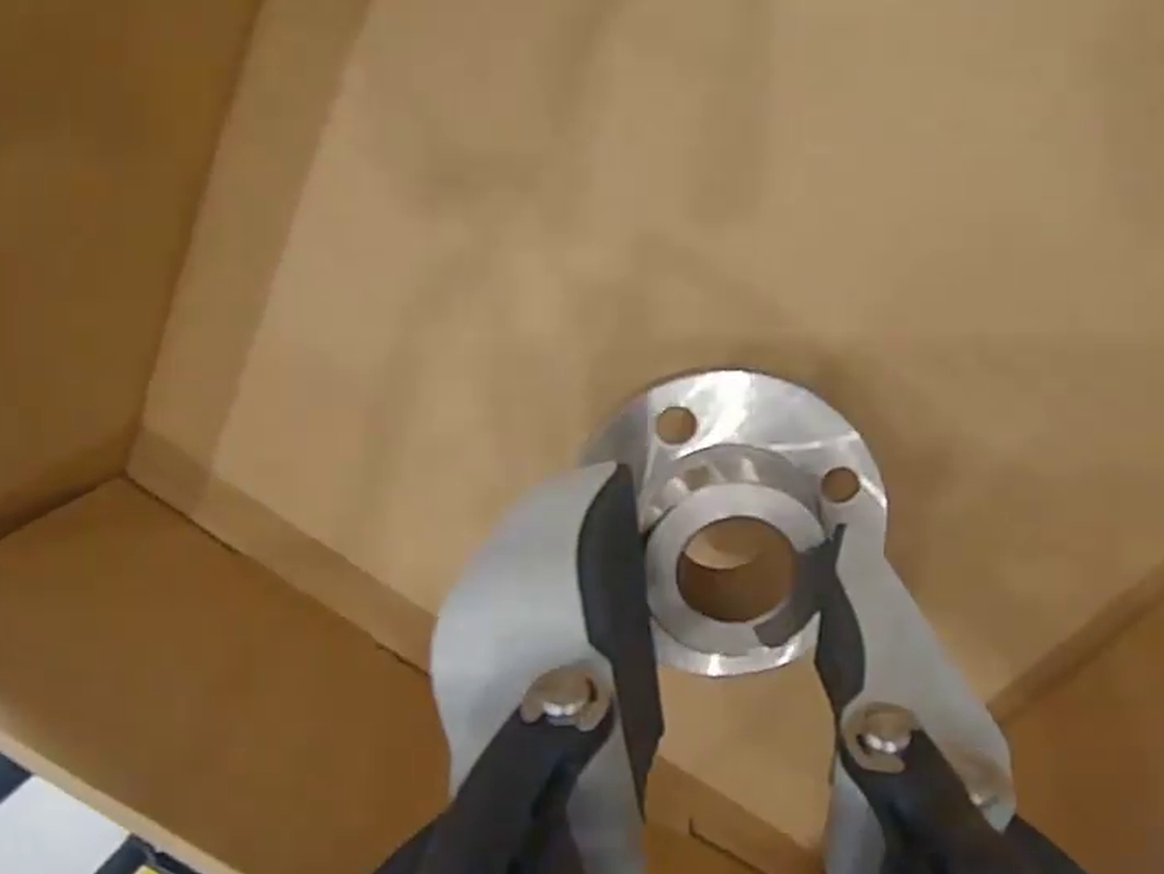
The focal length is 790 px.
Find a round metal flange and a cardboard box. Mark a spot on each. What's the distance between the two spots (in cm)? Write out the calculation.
Round metal flange: at (740, 456), depth ~ 13.5 cm
Cardboard box: at (200, 125), depth ~ 13.4 cm
Difference across the image ~ 11.1 cm
Depth difference = 13.5 - 13.4 = 0.1 cm
Straight-line distance = sqrt(difference across the image**2 + depth difference**2) = sqrt(11.1**2 + 0.1**2) = 11.1 cm
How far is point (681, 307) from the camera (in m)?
0.145
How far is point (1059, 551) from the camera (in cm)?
15.4
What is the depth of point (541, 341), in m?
0.152
